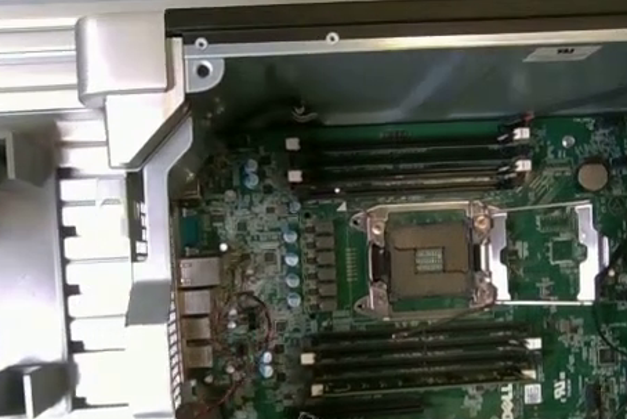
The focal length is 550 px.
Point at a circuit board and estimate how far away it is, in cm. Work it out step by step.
Position in the image: (289, 244)
Opposite edges: (192, 337), (596, 329)
Size in the image = sqrt((596 - 192)**2 + (337 - 329)**2) = 404 px
True size ~ 27.4 cm
Distance = focal length * true size / size in the image = 550 * 27.4 / 404 = 37.3 cm
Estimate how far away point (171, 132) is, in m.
0.220
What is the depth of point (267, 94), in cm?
27.5
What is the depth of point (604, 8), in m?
0.208
